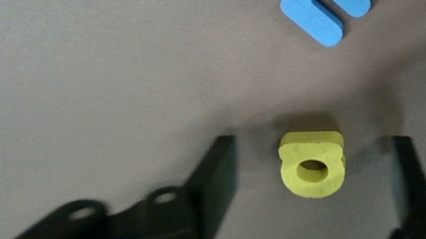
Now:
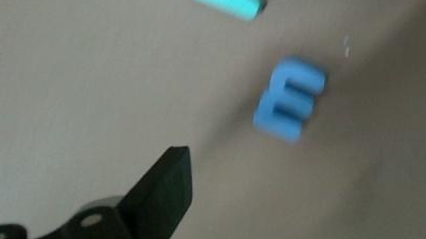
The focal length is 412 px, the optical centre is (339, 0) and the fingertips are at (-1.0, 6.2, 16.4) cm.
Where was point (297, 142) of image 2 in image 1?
[326, 50]
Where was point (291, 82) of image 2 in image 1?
out of view
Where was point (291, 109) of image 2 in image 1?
[336, 4]
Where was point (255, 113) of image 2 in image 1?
out of view
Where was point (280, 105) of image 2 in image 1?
out of view
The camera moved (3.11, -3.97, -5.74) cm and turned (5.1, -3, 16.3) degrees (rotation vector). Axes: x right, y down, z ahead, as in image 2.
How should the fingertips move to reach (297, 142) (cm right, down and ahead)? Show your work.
Match in image 1: (326, 50)
Lens distortion: small
Corrected for the turn = (326, 50) rotated by (-5.1, 3, -16.3) degrees = (367, 86)
Parallax in x = 367 - 297 = 70 px
Pixels from centre = 367 - 339 = 28 px
Depth = (focal length × move right - pixels from centre × move ahead) / parallax = (412 × 3.11 - 28 × (-5.74)) / 70 = (1281.32 - (-160.72)) / 70 = 1442.04 / 70 = 20.6 cm
Right of the camera = (x - centre x) × depth / focal length = (297 - 339) × 20.6 / 412 = -2.1 cm
Down from the camera = (y - centre y) × depth / focal length = (142 - 0) × 20.6 / 412 = 7.1 cm
From the fingertips = (right, down, depth) - fingertips = (-2.1, 7.1, 20.6) - (-1.0, 6.2, 16.4) = (-1.1, 0.9, 4.2) cm
Between the fingers? no
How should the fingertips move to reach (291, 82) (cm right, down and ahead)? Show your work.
Match in image 1: out of view, so can't triangulate
Depth ≈ 19.5 cm
Right of the camera = (x - centre x) × depth / focal length = (291 - 339) × 19.5 / 412 = -2.3 cm
Down from the camera = (y - centre y) × depth / focal length = (82 - 0) × 19.5 / 412 = 3.9 cm
From the fingertips = (right, down, depth) - fingertips = (-2.3, 3.9, 19.5) - (-1.0, 6.2, 16.4) = (-1.3, -2.3, 3.1) cm
Between the fingers? no
